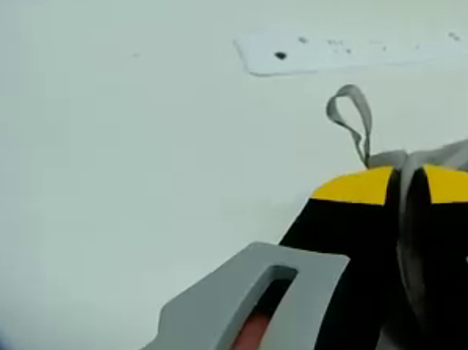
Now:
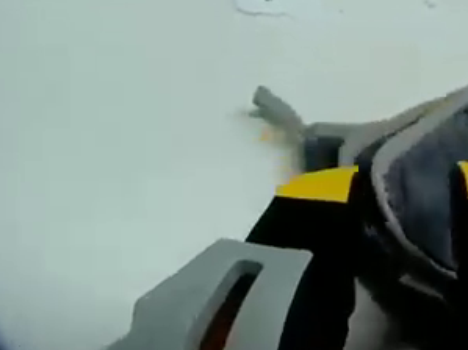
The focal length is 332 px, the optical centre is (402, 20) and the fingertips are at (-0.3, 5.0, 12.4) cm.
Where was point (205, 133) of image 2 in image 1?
[221, 193]
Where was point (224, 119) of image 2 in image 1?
[240, 179]
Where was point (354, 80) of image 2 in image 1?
[378, 129]
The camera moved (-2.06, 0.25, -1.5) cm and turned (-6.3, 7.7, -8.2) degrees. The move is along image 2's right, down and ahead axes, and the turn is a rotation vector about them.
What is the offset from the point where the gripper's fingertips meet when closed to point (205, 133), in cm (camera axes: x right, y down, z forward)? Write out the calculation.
Match in image 1: (221, 193)
Lens distortion: too large to triangulate
Depth by eye ≈ 13.8 cm
Right of the camera ≈ -9.8 cm
Down from the camera ≈ 5.7 cm
Offset = (right, down, depth) - fingertips = (-9.8, 5.7, 13.8) - (-0.3, 5.0, 12.4) = (-9.5, 0.7, 1.4) cm
If I closed now, would that point be between the fingertips? no
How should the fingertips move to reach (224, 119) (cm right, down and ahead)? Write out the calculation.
Match in image 1: (240, 179)
Lens distortion: too large to triangulate
Depth by eye ≈ 15.1 cm
Right of the camera ≈ -9.3 cm
Down from the camera ≈ 5.2 cm
Offset = (right, down, depth) - fingertips = (-9.3, 5.2, 15.1) - (-0.3, 5.0, 12.4) = (-9.0, 0.2, 2.7) cm
If I closed now, would that point be between the fingertips? no
